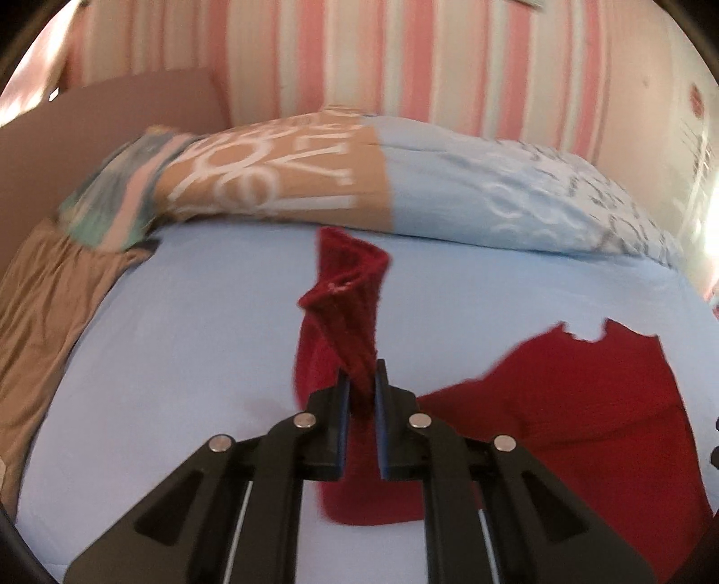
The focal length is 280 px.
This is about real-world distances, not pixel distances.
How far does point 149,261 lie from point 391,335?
0.522 metres

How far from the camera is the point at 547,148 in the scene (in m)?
1.014

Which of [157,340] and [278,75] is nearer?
[157,340]

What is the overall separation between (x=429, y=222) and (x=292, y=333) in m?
0.327

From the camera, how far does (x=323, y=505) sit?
0.189 m

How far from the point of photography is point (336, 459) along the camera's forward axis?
2.57 inches

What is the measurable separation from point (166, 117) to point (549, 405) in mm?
1415

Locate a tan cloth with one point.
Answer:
(50, 306)

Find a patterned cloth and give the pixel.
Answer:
(113, 202)

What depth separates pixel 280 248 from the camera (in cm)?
50.0

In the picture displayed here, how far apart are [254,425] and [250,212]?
44.8cm

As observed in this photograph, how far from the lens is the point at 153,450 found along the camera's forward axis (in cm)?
20.5

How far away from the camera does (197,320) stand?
14.02 inches

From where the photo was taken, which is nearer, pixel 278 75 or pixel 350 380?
pixel 350 380

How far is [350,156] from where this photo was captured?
0.495 meters

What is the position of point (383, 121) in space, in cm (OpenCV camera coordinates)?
(7.2, -54.8, 74.7)

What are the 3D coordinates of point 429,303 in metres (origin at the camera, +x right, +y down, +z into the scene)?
(0.101, 0.013, 0.398)

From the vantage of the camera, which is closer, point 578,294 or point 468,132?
point 578,294

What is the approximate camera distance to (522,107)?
1030mm
